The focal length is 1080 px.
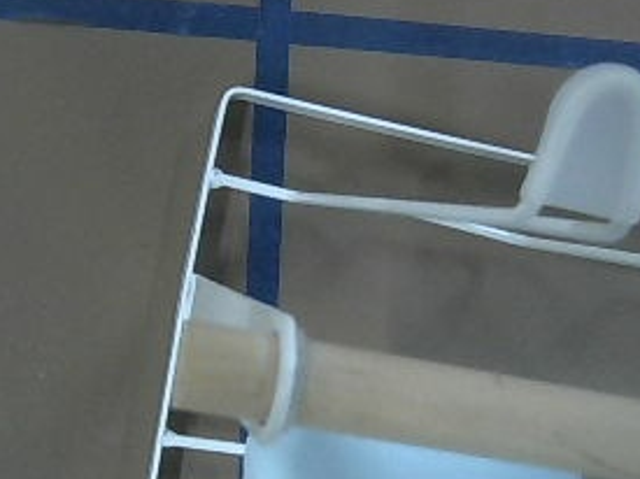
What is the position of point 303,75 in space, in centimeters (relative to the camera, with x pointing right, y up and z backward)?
(-0.5, 4.9, -33.3)

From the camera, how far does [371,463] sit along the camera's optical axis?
203 mm

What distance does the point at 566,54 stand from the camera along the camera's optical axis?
348mm

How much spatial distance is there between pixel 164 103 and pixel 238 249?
49 millimetres

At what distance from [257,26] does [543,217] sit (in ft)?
0.527

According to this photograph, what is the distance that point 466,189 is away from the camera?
0.340 meters

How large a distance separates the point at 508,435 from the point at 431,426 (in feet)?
0.039

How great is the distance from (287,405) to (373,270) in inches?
7.33

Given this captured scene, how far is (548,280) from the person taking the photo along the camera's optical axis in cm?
34.7

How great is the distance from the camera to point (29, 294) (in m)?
0.317

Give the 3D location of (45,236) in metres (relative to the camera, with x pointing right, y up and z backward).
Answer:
(-0.081, 0.001, -0.318)

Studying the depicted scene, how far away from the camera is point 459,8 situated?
342 mm

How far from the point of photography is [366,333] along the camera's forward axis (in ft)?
1.100

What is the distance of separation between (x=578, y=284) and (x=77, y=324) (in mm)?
158

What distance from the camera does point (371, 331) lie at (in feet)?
1.101

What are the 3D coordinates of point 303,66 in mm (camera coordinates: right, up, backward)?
(-5, 52, -333)

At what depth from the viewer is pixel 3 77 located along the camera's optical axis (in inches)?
12.45
